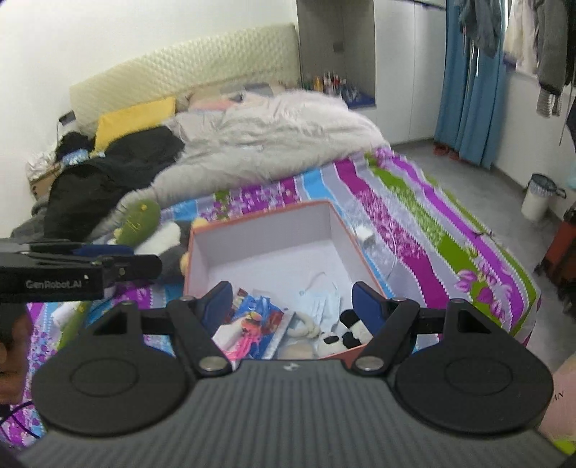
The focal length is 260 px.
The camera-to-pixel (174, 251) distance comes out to 53.1 cm.
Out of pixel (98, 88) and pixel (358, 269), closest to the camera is pixel (358, 269).
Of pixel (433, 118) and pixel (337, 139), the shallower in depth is pixel (337, 139).
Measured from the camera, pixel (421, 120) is 200.2 cm away.
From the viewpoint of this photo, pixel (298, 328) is 44.8 cm away.
